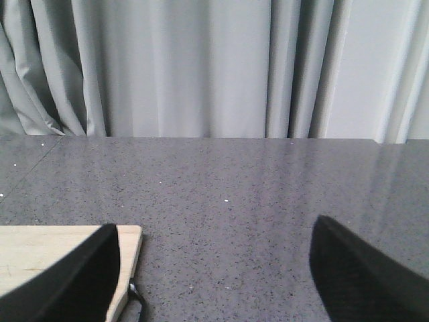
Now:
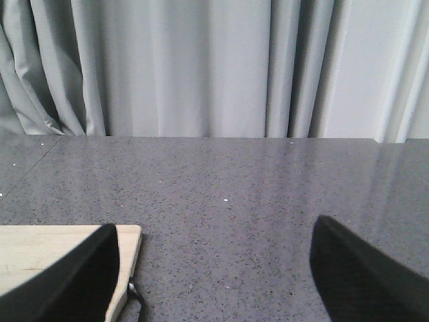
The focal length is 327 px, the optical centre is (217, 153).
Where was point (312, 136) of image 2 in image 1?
[312, 136]
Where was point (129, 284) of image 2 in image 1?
[130, 284]
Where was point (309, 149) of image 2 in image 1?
[309, 149]
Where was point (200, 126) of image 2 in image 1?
[201, 126]
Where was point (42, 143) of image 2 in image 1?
[43, 144]
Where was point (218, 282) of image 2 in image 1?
[219, 282]
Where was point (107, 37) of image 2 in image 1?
[108, 37]
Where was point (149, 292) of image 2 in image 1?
[149, 292]
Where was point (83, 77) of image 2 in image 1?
[83, 77]
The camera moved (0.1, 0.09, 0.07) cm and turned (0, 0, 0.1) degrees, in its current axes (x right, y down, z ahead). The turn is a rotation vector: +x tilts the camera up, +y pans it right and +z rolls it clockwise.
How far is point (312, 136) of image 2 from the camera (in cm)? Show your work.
In image 1: (312, 136)
Lens distortion: small
Corrected for the turn = (312, 136) rotated by (0, 0, -0.1) degrees = (312, 136)
Parallax in x = 312 - 312 = 0 px, too small to triangulate
Depth by eye: about 73.5 cm
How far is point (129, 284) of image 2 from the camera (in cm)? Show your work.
In image 1: (130, 284)
Lens distortion: small
Corrected for the turn = (130, 284) rotated by (0, 0, -0.1) degrees = (130, 284)
Parallax in x = 130 - 129 = 1 px, too small to triangulate
Depth by eye: about 33.1 cm
